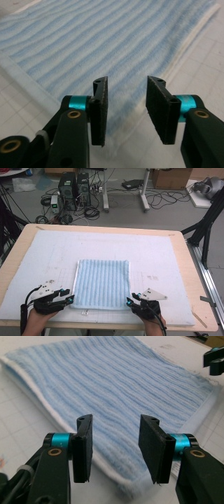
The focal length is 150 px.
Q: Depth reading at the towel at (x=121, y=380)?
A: Approx. 0.245 metres.
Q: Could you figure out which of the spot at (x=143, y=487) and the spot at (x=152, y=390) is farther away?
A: The spot at (x=152, y=390).
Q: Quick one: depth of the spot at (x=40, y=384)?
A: Approx. 0.194 metres.
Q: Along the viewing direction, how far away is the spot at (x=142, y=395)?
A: Approx. 0.231 metres.
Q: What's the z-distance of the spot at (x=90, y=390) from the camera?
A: Approx. 0.212 metres.
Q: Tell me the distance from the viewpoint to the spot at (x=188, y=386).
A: Approx. 0.277 metres.
